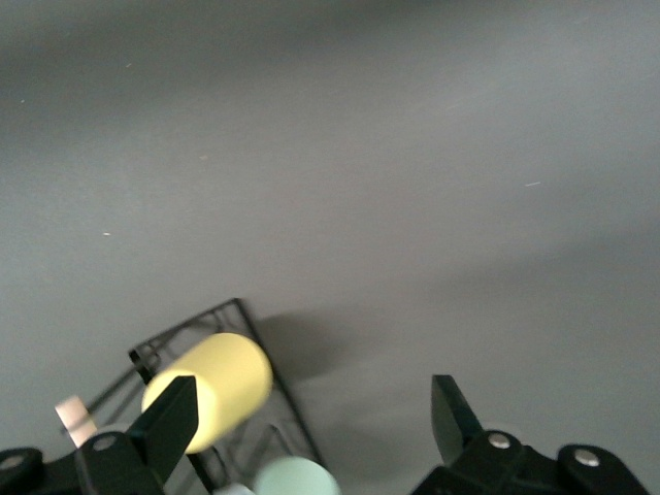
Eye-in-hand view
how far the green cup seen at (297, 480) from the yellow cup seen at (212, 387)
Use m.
0.136 metres

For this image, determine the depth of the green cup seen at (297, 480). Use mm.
348 millimetres

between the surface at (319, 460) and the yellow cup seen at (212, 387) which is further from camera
the surface at (319, 460)

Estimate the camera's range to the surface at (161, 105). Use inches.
15.3 inches

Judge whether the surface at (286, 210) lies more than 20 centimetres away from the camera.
yes

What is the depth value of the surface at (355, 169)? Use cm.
39.3 centimetres

